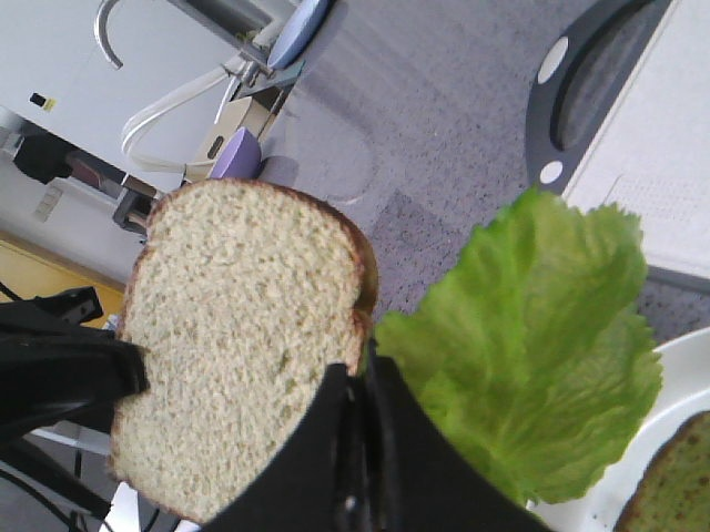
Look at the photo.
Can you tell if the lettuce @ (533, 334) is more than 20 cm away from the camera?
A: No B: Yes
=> A
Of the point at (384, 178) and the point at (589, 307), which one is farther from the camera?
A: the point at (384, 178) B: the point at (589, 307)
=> A
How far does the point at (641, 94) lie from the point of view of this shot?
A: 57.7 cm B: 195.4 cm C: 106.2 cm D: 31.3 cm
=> D
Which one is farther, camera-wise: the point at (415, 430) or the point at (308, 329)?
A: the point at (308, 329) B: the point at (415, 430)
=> A
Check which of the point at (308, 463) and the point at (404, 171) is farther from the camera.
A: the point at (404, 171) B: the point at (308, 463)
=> A
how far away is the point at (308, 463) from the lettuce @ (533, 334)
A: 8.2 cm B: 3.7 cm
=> A
